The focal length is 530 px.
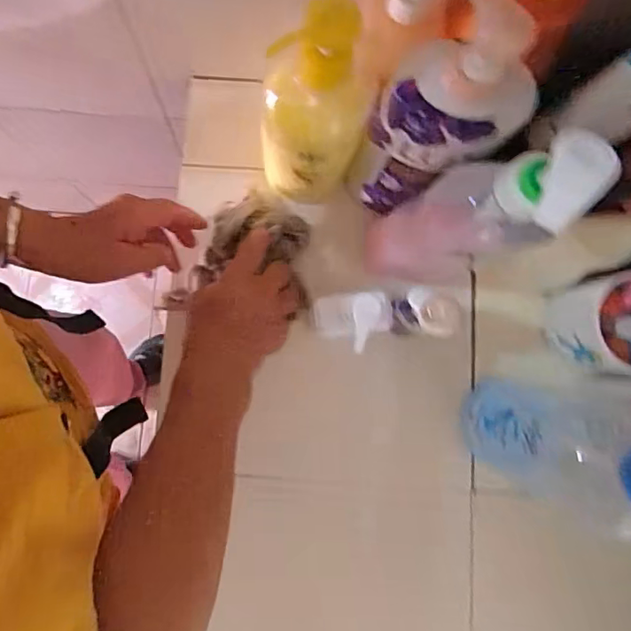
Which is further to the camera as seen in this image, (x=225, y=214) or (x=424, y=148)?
(x=225, y=214)

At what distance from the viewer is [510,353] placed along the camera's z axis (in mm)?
542

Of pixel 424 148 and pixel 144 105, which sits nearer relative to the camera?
pixel 424 148

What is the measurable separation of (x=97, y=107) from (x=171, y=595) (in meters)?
0.55

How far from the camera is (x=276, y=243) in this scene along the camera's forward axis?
0.48 metres

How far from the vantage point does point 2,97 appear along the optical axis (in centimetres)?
59.4

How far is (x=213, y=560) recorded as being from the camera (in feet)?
1.19

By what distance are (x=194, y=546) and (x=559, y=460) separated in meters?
0.31

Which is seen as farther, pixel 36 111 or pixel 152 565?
pixel 36 111

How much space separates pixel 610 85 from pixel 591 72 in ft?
0.05

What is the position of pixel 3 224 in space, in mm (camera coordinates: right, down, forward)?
(-240, -70, 377)

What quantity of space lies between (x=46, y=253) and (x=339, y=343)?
312 millimetres

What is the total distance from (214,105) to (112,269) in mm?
258

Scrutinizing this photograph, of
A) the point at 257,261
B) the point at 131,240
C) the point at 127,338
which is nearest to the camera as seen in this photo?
the point at 131,240

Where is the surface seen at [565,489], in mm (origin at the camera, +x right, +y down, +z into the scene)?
(207, 141, 496)

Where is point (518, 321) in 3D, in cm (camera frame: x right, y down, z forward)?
(19.3, 0.1, 54.3)

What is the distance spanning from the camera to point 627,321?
0.47 m

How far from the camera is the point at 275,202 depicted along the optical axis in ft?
1.76

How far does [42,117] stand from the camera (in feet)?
2.09

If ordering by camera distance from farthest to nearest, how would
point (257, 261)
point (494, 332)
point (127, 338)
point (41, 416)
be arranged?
1. point (127, 338)
2. point (494, 332)
3. point (257, 261)
4. point (41, 416)

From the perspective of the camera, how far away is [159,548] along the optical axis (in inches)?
14.03

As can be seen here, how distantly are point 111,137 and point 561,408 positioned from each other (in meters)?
0.61

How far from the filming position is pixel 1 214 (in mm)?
375
